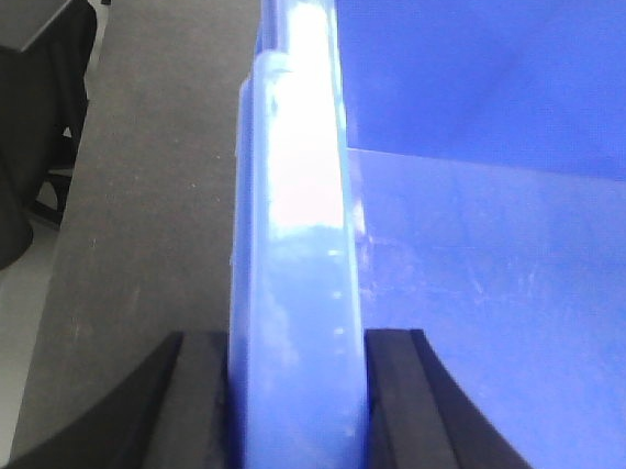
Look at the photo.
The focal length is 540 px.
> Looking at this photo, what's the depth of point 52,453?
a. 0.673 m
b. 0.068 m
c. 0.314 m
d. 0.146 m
b
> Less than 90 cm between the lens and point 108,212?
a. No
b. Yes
b
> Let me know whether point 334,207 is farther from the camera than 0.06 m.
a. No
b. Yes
b
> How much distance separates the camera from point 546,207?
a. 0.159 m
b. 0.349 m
b
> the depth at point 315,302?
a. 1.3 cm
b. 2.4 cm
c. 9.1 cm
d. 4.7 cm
c
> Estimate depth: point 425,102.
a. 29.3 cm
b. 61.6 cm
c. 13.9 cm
a
